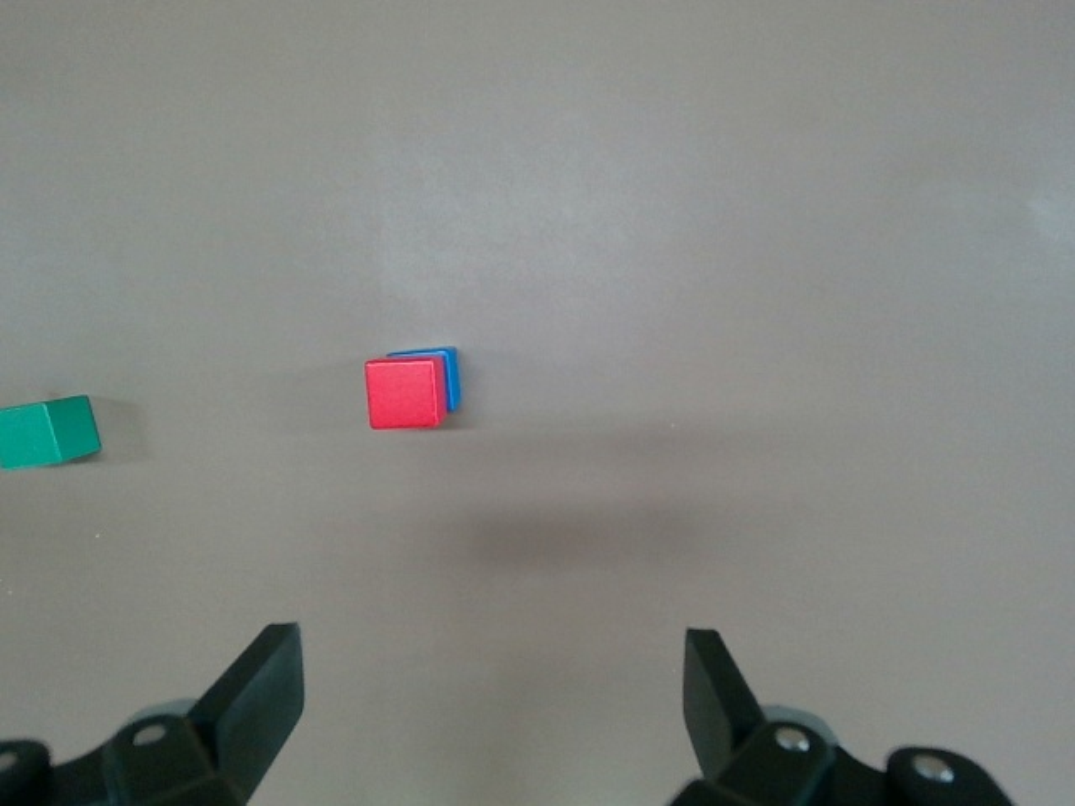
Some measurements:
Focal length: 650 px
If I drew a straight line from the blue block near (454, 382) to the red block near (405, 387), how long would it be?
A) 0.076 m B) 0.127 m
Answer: A
